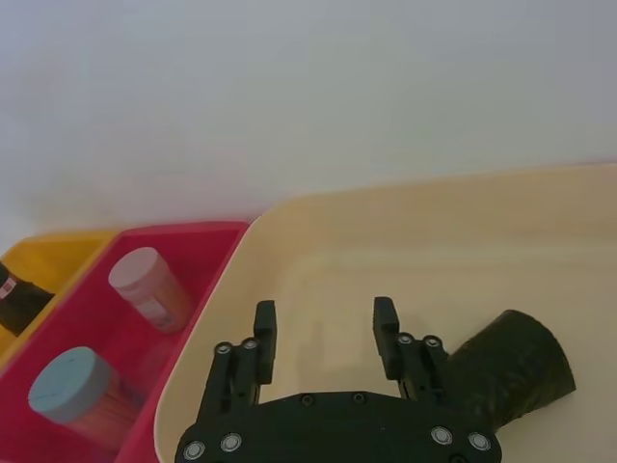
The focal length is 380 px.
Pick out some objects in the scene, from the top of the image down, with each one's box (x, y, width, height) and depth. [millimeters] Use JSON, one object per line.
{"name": "beige plastic bin", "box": [155, 165, 462, 298], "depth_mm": 351}
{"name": "red plastic bin", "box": [0, 222, 248, 241], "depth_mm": 391}
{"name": "yellow plastic bin", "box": [0, 230, 119, 139], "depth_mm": 504}
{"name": "jar with pink lid", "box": [108, 247, 86, 86], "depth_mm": 340}
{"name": "dark green cylinder", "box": [443, 311, 133, 120], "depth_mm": 222}

